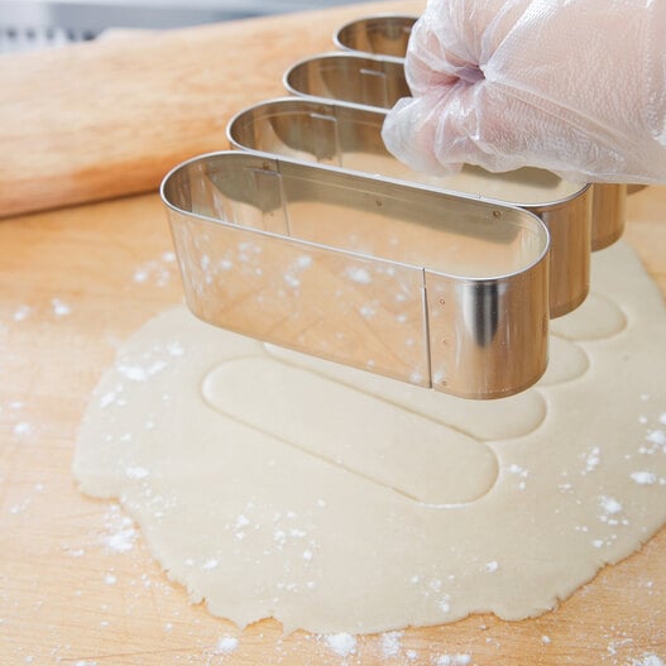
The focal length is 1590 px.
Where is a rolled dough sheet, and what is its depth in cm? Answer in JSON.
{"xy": [397, 465], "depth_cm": 56.5}
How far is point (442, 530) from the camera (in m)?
0.54
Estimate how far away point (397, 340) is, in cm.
49.9
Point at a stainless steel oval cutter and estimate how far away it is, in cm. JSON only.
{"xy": [365, 269], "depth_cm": 49.1}
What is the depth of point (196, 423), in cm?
58.8
